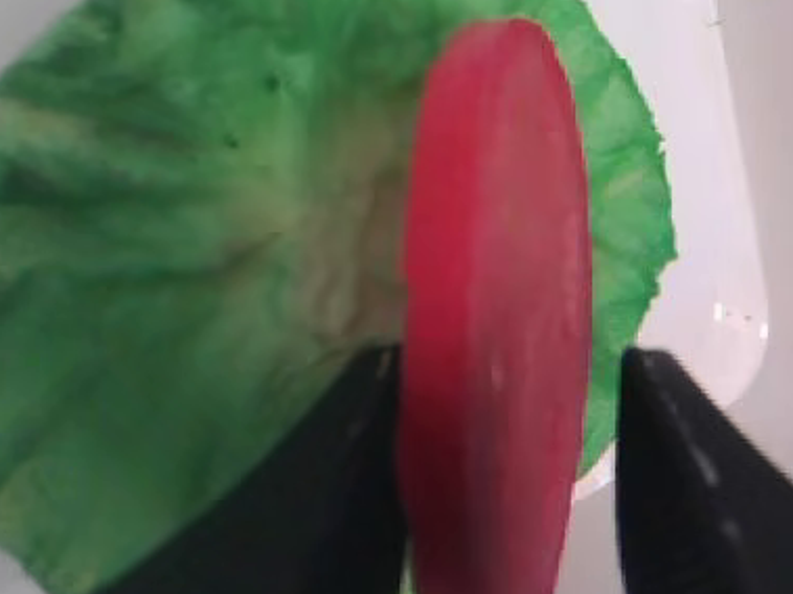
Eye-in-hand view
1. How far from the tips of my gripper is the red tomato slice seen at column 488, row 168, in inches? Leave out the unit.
1.3
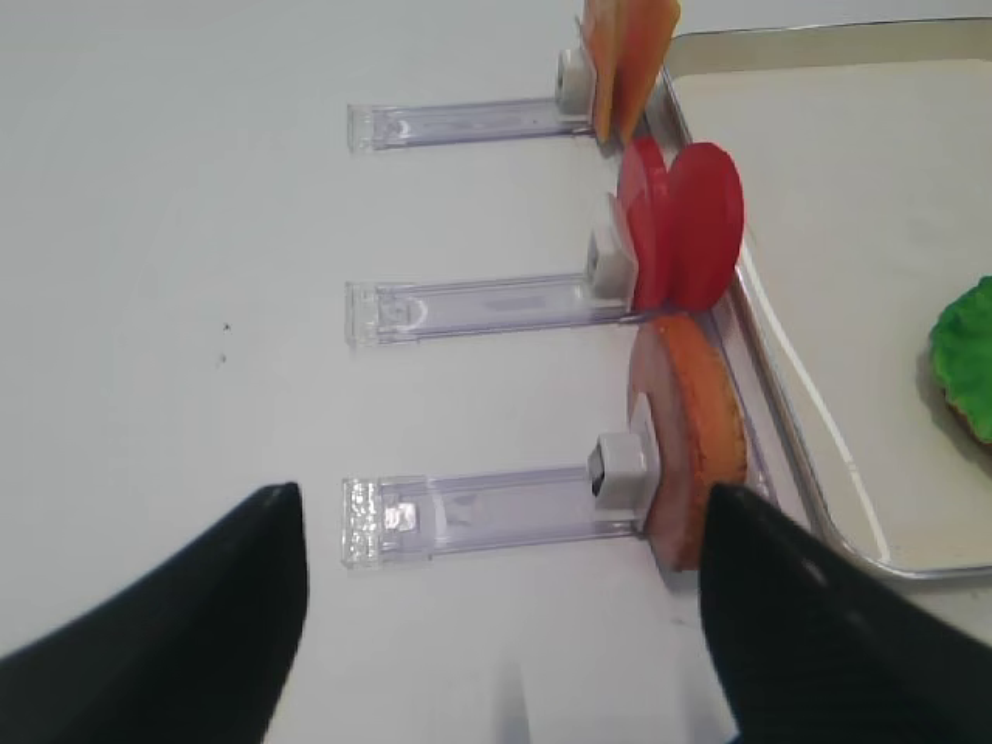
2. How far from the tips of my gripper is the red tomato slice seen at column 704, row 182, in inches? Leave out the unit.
10.3
